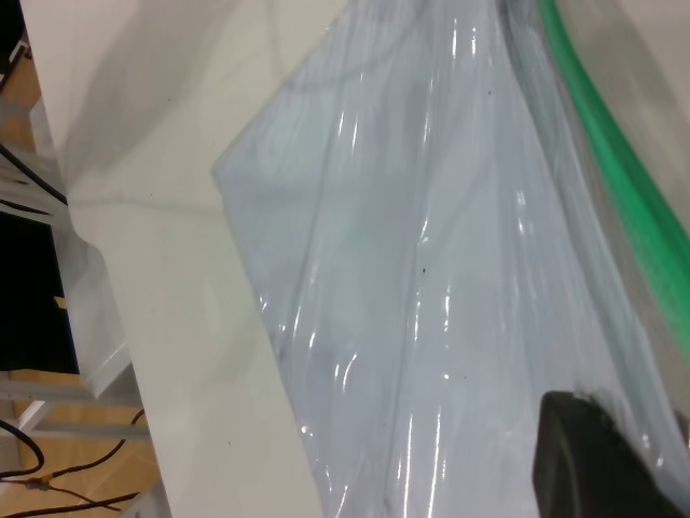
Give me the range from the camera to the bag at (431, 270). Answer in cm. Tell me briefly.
The z-distance from the camera to the bag at (431, 270) is 28.4 cm.
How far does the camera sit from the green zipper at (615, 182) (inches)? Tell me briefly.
The green zipper at (615, 182) appears at a camera distance of 9.3 in.
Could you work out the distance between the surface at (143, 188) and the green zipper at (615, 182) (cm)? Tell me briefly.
The distance separating the surface at (143, 188) and the green zipper at (615, 182) is roughly 32.7 cm.
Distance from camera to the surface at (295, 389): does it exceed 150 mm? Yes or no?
Yes
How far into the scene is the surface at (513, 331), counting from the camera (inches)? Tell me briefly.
The surface at (513, 331) lies at roughly 9.9 in from the camera.
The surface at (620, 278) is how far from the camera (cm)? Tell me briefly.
The distance between the lens and the surface at (620, 278) is 22.5 cm.
